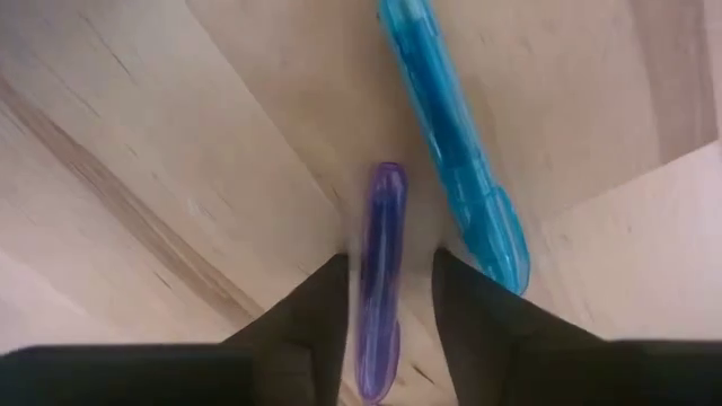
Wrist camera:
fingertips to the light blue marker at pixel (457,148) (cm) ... 4.1
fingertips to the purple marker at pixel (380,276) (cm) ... 0.5
